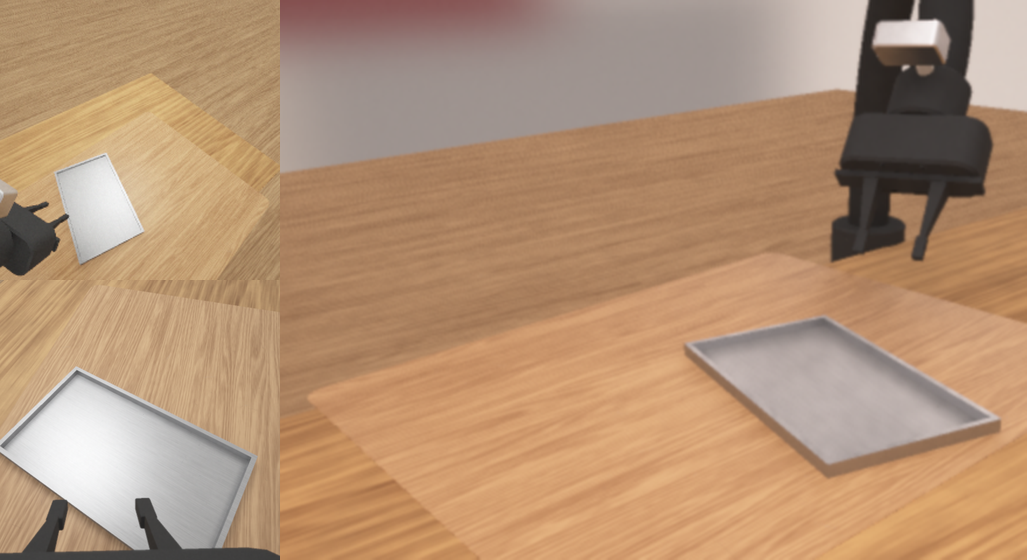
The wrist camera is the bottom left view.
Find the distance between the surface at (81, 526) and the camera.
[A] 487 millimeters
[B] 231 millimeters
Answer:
[B] 231 millimeters
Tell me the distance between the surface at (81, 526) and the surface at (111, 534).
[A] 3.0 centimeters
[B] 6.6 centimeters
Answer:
[A] 3.0 centimeters
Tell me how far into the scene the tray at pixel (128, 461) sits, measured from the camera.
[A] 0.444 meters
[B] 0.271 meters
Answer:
[B] 0.271 meters
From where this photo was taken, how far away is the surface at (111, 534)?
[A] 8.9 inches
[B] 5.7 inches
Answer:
[A] 8.9 inches
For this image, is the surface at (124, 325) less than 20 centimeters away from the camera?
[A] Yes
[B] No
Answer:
[B] No
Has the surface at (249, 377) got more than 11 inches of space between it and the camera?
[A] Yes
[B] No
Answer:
[A] Yes
